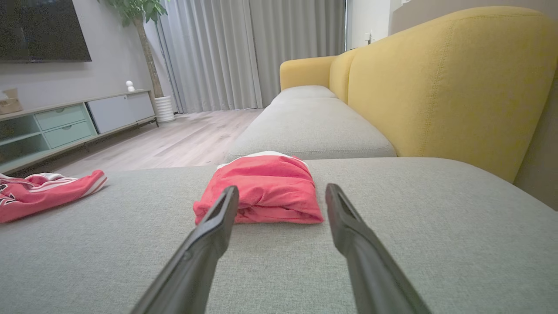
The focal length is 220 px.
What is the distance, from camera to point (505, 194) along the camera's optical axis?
317mm

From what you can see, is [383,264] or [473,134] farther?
[473,134]

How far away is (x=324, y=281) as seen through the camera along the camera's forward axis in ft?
0.68

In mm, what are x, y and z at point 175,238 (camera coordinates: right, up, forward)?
(-133, -82, 272)

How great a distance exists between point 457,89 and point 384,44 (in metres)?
0.49

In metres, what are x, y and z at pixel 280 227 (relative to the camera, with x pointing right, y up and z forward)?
(0.002, -0.067, 0.273)

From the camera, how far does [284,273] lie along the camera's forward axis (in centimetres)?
21.8

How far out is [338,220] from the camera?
3.34 inches

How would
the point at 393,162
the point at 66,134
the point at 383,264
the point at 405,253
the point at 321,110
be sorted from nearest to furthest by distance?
1. the point at 383,264
2. the point at 405,253
3. the point at 393,162
4. the point at 321,110
5. the point at 66,134

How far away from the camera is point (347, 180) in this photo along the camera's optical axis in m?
0.37

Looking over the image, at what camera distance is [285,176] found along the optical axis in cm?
32.1

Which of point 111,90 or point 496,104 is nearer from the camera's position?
point 496,104

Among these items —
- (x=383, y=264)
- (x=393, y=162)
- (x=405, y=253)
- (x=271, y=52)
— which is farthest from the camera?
(x=271, y=52)

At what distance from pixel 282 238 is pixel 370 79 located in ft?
3.26

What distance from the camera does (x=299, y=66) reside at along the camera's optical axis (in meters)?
2.66

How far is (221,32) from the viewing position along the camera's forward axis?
3344 millimetres

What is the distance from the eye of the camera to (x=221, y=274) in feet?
0.73

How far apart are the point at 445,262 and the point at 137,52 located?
4037 mm

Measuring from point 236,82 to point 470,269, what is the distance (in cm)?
389.7

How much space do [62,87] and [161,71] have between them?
5.663 ft

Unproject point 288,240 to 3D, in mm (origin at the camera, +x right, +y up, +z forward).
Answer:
(11, -79, 253)

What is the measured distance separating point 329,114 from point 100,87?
112.59 inches

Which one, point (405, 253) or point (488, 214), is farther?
point (488, 214)
